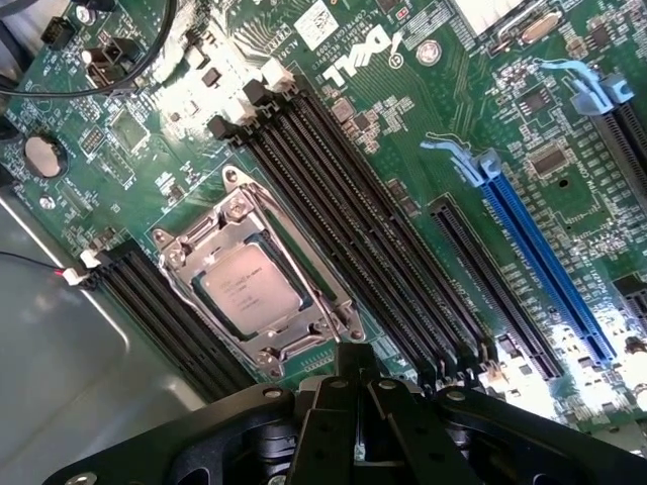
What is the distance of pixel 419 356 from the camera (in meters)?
0.185

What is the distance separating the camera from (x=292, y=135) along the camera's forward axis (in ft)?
0.521

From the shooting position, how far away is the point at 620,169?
5.37 inches

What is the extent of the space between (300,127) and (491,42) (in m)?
0.073

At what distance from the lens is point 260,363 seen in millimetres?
214

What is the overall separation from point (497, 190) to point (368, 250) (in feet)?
0.187

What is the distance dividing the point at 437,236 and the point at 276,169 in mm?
72

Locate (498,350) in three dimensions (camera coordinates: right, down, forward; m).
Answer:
(0.079, 0.046, 0.178)

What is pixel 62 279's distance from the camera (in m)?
0.221

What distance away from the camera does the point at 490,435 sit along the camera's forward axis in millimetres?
92

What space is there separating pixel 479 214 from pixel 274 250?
0.089 metres

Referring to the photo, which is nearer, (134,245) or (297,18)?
(297,18)

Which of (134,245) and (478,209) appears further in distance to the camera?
(134,245)

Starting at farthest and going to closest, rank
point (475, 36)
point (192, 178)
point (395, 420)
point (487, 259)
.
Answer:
point (192, 178) → point (487, 259) → point (475, 36) → point (395, 420)

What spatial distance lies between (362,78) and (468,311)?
10.5 centimetres

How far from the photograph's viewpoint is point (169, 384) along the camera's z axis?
0.795 ft

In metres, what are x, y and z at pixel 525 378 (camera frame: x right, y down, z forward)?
(0.092, 0.060, 0.180)

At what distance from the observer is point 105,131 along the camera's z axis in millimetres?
188

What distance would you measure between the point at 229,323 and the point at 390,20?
15.6cm

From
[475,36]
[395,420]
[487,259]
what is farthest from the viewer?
[487,259]

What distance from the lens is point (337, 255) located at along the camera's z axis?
17.4cm

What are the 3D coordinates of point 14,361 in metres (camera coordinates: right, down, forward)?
(-0.145, 0.054, 0.185)

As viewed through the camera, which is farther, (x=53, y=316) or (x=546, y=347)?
(x=53, y=316)
